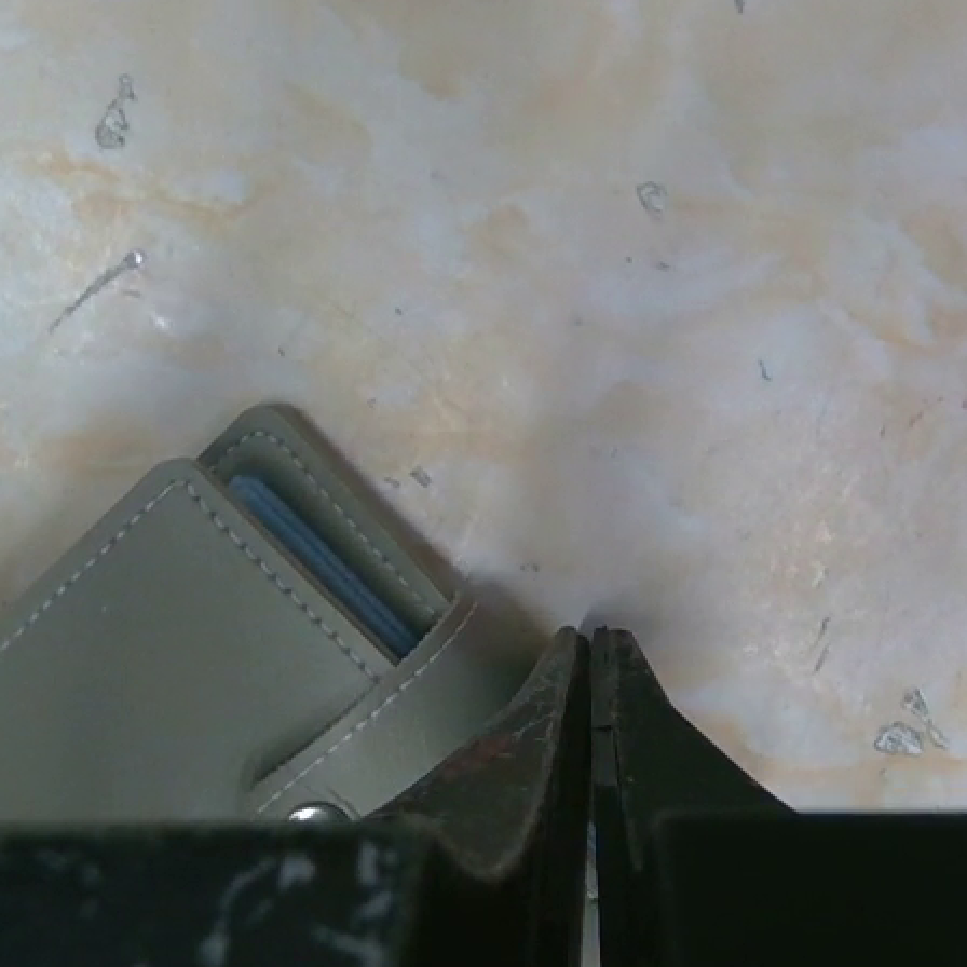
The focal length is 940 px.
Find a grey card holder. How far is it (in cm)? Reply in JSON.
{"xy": [249, 661], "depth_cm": 13.4}
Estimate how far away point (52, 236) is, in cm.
13.8
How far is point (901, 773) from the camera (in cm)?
15.8
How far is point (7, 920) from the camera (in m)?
0.031
